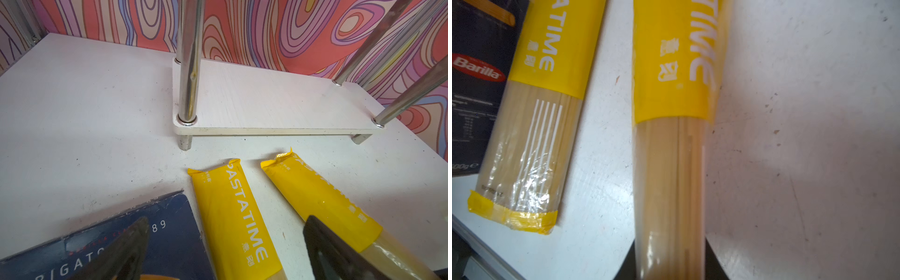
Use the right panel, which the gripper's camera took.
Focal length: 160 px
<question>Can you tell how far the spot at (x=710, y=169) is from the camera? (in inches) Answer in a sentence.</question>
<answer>The spot at (x=710, y=169) appears at a camera distance of 5.1 in.</answer>
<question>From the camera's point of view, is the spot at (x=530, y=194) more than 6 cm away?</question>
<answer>Yes</answer>
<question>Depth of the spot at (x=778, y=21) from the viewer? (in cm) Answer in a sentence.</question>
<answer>The depth of the spot at (x=778, y=21) is 12.6 cm.</answer>
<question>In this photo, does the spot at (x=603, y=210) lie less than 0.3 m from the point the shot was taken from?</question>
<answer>Yes</answer>
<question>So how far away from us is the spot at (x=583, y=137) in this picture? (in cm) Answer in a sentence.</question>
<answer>The camera sees the spot at (x=583, y=137) at a depth of 15.8 cm.</answer>
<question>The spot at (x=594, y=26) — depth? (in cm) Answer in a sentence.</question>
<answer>The distance between the lens and the spot at (x=594, y=26) is 15.0 cm.</answer>
